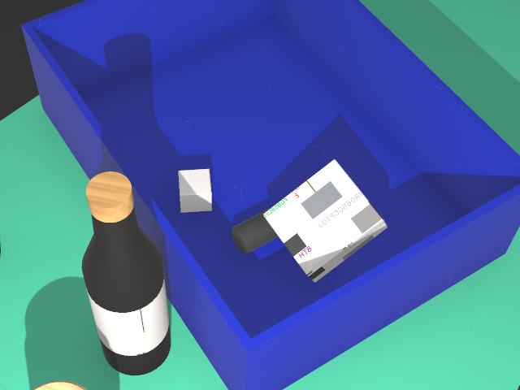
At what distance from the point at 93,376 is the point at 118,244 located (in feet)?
0.63

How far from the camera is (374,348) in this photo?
74.7 cm

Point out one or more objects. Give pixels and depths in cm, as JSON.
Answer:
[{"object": "bottle", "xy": [125, 280], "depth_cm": 60.3}]

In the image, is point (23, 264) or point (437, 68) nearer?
point (23, 264)

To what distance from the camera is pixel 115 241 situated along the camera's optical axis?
57.7cm

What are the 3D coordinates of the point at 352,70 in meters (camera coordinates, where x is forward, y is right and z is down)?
(0.894, 0.098, -0.133)

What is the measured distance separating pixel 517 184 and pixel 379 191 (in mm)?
152

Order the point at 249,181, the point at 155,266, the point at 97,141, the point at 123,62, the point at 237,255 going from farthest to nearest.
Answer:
the point at 123,62 > the point at 249,181 > the point at 237,255 > the point at 97,141 > the point at 155,266

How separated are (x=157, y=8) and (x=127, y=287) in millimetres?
375

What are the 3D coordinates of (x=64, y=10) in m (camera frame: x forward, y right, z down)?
(0.813, -0.189, -0.178)

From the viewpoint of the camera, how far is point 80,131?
77.7 centimetres

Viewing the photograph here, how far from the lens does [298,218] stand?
0.75m

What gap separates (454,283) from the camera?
787mm

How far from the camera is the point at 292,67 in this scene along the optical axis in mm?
943

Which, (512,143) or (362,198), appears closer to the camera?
(362,198)

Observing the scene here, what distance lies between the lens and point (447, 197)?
2.765 ft

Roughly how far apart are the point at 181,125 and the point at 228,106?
0.06 metres

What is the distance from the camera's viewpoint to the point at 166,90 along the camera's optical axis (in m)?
0.92
